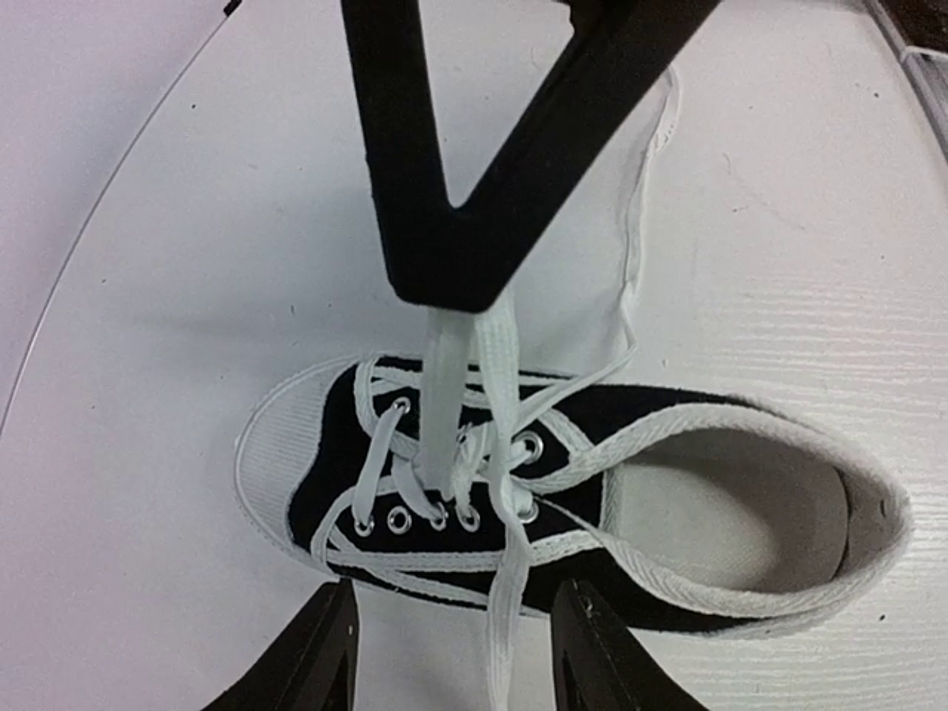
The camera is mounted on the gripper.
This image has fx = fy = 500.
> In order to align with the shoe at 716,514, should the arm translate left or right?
right
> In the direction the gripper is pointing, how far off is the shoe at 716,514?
0.041 m
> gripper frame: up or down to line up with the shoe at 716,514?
down
